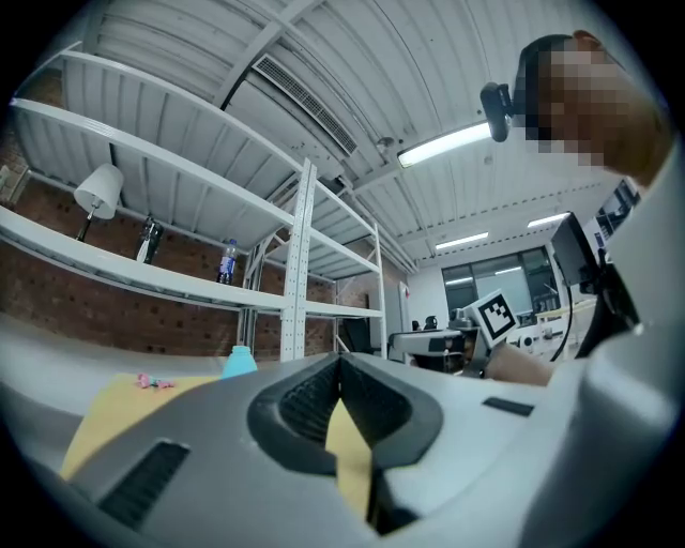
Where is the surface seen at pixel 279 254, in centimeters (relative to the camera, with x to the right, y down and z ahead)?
(-48.9, -15.1, 122.5)

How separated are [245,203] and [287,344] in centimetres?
63.4

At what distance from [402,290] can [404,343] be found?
7.482ft

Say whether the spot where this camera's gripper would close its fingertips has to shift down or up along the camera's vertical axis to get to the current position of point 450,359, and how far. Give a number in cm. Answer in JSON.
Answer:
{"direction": "down", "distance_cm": 7.4}

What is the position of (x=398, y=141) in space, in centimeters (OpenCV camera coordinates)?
(67.7, -156.9, 155.4)

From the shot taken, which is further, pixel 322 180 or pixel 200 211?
pixel 322 180

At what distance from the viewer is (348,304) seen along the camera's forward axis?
219.1cm

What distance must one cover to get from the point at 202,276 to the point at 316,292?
1087 millimetres

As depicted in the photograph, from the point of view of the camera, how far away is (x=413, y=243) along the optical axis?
3933mm

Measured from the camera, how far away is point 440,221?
3021mm

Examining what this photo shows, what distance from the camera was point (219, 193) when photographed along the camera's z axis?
58.8 cm

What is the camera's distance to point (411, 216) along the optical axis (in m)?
2.94

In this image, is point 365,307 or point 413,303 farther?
point 413,303

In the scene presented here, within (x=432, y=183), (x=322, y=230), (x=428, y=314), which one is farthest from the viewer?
(x=428, y=314)

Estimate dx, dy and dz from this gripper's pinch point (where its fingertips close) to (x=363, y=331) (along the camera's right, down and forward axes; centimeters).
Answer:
(26.0, 67.0, 182.4)

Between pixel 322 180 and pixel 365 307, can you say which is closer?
pixel 322 180

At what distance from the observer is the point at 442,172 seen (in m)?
1.91

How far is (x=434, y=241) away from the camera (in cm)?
375.6

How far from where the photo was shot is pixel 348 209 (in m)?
1.31

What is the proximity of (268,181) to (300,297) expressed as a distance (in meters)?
0.88

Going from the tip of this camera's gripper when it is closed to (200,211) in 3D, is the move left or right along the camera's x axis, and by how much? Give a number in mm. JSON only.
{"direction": "left", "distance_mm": 761}

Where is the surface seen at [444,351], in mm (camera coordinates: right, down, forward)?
(138, 105, 183)

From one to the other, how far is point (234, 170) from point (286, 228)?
768 millimetres

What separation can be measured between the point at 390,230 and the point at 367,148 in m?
2.00

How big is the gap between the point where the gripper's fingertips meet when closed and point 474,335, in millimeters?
190

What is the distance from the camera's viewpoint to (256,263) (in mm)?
1043

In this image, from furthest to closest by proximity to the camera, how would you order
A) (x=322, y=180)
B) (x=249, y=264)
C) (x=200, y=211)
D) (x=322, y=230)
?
(x=322, y=180), (x=322, y=230), (x=249, y=264), (x=200, y=211)
